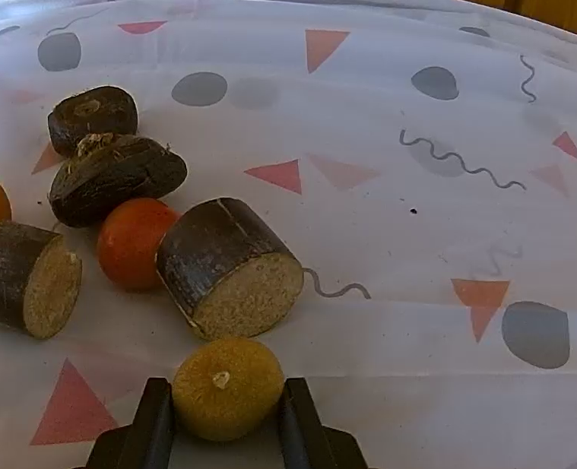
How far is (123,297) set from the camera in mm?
142

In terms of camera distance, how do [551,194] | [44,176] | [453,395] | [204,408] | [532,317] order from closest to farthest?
[204,408] → [453,395] → [532,317] → [44,176] → [551,194]

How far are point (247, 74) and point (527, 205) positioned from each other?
6.50 inches

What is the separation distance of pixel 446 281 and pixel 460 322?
0.060ft

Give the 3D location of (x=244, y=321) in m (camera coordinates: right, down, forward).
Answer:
(-0.012, 0.024, 0.129)

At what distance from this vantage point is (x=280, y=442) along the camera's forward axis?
0.369ft

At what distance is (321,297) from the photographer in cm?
15.1

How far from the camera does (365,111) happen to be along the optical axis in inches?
9.50

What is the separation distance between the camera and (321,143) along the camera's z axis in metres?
0.217

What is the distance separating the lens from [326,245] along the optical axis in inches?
6.67

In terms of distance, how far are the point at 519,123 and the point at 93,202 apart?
236 mm

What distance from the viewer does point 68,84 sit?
24.6 centimetres

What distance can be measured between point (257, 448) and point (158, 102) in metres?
0.189

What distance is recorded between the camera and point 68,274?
0.128 metres

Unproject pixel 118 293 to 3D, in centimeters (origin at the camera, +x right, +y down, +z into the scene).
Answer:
(-5.4, 1.9, 14.3)

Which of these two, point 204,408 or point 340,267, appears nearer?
point 204,408

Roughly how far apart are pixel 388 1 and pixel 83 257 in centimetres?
33.3

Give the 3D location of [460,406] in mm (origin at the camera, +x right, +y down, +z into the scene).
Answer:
(52, 49, 125)

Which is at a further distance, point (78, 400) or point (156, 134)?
point (156, 134)

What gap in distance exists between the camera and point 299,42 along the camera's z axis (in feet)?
0.840

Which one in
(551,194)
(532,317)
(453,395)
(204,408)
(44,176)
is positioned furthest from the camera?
(551,194)

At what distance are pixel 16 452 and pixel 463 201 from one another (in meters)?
0.192

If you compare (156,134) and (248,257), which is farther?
(156,134)
